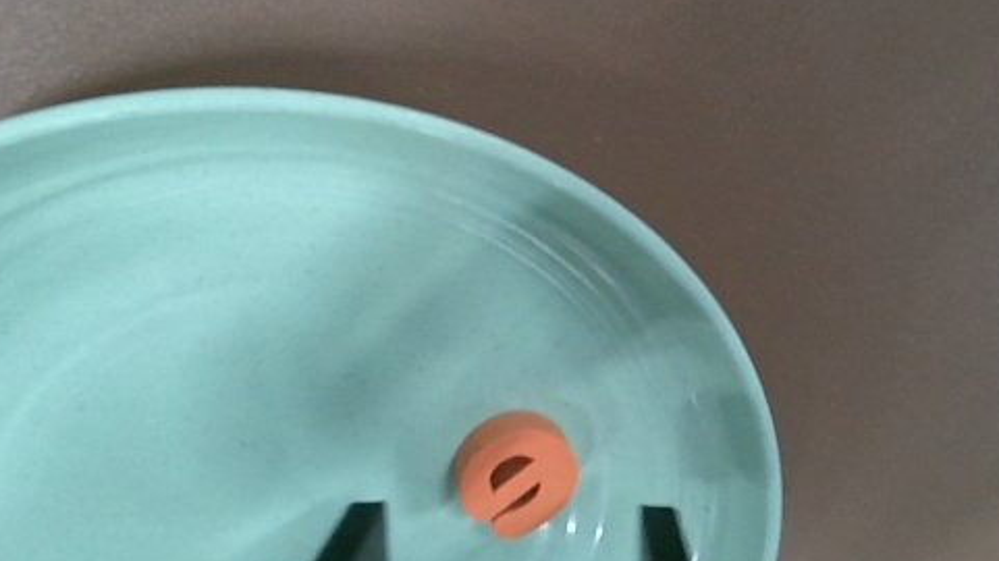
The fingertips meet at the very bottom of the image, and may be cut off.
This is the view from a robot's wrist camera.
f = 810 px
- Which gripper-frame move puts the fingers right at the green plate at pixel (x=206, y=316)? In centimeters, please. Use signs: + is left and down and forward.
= 5.5, -5.1, -1.2
